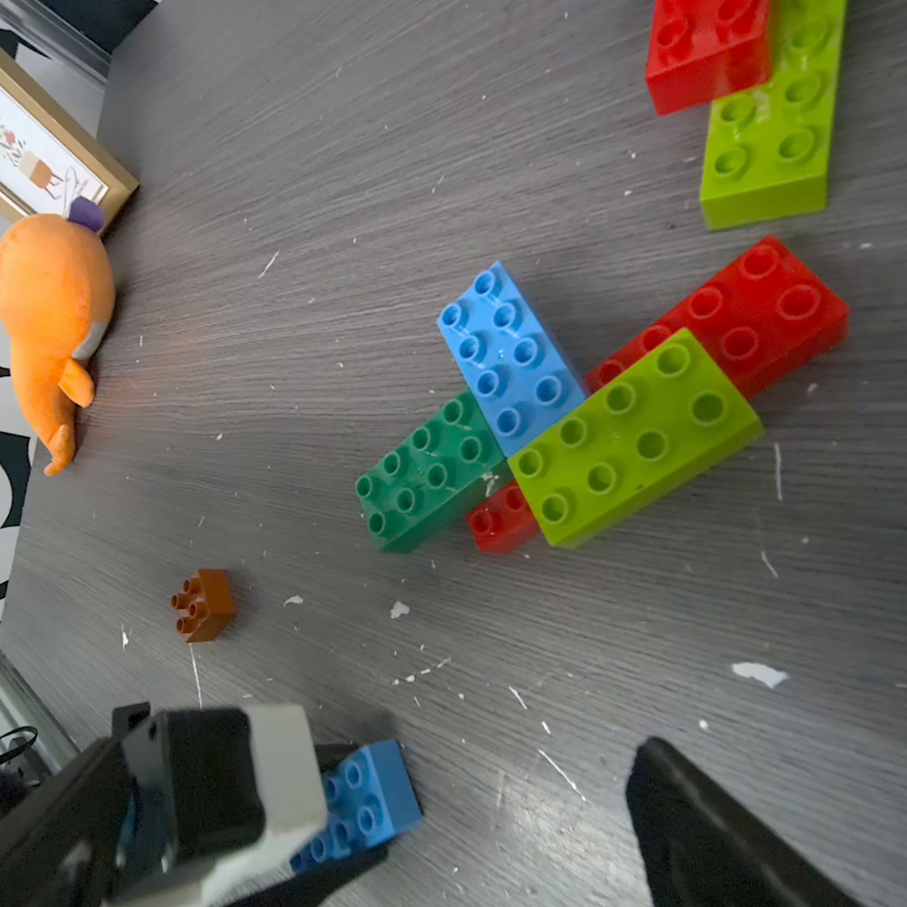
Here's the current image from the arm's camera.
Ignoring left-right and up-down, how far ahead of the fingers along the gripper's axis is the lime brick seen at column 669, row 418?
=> 0.075 m
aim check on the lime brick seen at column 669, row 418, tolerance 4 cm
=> nope
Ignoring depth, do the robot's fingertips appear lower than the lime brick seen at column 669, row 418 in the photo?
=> yep
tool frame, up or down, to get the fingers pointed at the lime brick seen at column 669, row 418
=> up
